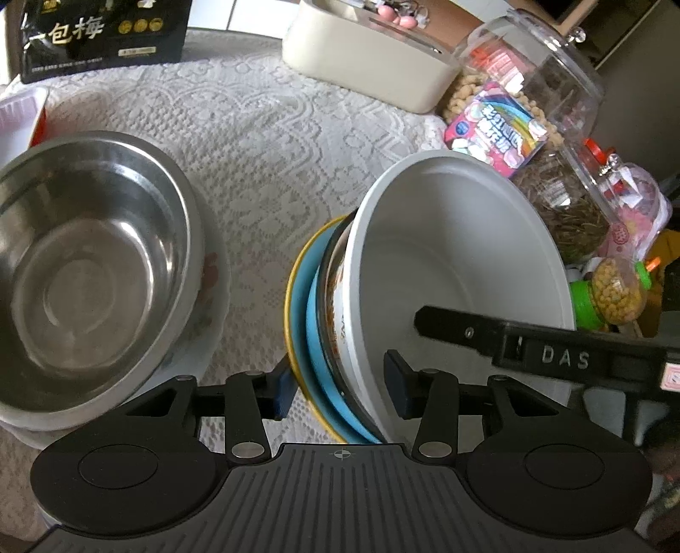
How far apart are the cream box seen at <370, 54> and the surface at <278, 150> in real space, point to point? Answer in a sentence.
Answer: The cream box seen at <370, 54> and the surface at <278, 150> sit about 0.199 meters from each other.
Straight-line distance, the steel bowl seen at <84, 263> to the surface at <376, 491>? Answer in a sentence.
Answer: The straight-line distance between the steel bowl seen at <84, 263> and the surface at <376, 491> is 0.213 meters.
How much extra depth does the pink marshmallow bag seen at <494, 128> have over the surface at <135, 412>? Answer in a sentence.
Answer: The additional distance from the camera to the pink marshmallow bag seen at <494, 128>, beyond the surface at <135, 412>, is 0.295 meters.
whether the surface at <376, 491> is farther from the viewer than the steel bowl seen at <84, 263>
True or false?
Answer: false
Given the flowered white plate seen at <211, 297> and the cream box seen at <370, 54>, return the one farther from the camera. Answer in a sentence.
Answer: Of the flowered white plate seen at <211, 297> and the cream box seen at <370, 54>, the one with the larger depth is the cream box.
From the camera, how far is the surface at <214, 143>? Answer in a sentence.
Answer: From the viewpoint of this photo, the surface at <214, 143> is 0.253 meters away.
